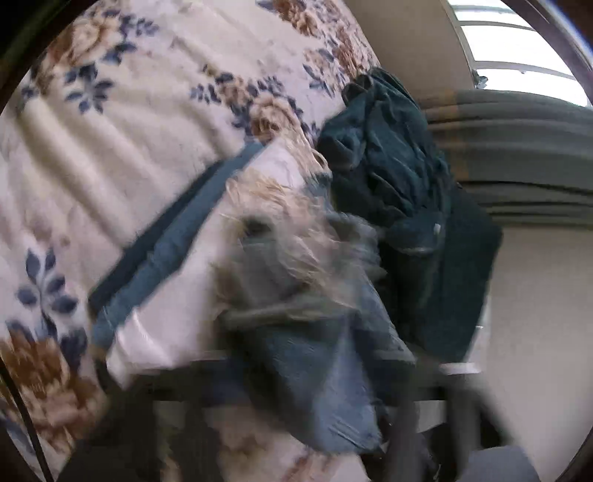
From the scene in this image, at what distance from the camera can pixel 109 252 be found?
6.22 inches

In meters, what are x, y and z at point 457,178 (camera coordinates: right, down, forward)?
(0.938, -0.431, 1.040)

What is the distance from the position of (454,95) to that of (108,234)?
1311mm

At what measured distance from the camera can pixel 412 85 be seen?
2.638ft

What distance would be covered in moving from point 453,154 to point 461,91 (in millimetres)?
388

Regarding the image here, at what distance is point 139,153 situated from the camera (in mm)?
177

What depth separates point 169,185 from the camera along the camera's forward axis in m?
0.204

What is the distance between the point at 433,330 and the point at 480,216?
0.542 metres

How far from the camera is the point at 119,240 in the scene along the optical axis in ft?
0.546

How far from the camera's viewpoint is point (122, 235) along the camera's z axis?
16.8cm

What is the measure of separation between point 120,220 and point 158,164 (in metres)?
0.072

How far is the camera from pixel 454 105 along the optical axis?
74.2cm

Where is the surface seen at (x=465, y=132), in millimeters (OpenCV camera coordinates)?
(884, -625, 825)

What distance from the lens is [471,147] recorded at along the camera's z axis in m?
0.865

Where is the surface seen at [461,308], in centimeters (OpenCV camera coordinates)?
(57.1, 19.5, 62.1)

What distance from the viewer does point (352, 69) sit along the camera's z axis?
50.0 cm
